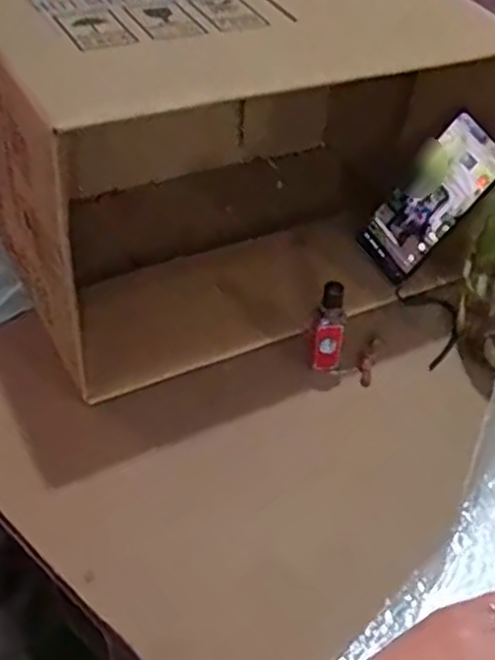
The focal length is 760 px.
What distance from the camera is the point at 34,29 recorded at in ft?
1.949

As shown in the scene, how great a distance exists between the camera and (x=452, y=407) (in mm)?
660

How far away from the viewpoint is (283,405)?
0.639m

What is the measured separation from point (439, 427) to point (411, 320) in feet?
0.424

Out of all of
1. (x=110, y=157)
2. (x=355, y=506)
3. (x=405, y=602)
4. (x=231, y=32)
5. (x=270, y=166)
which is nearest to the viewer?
(x=405, y=602)

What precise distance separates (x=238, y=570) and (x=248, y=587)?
16 mm

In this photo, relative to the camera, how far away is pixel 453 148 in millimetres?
689

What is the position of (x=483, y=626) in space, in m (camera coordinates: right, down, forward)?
(0.138, 0.173, 0.420)

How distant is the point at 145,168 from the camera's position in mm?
854

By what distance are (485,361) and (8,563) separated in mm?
594

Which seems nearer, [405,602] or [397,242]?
[405,602]

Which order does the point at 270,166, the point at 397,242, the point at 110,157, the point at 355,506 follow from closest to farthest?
the point at 355,506, the point at 397,242, the point at 110,157, the point at 270,166

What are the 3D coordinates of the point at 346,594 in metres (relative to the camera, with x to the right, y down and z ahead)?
(0.083, 0.220, 0.610)

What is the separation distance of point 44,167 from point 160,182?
0.378 m

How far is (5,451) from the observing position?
61.5cm

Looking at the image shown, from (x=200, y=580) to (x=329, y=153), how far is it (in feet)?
1.749

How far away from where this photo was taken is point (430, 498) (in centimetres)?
63.1

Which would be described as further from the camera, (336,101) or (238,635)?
(336,101)

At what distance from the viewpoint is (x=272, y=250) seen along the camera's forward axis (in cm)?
75.3

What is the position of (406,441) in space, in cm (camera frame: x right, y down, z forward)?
(13.9, 9.7, 64.5)

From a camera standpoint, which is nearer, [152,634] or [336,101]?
[152,634]

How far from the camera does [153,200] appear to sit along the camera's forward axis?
0.868 metres

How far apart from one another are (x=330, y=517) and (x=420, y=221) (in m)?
0.292
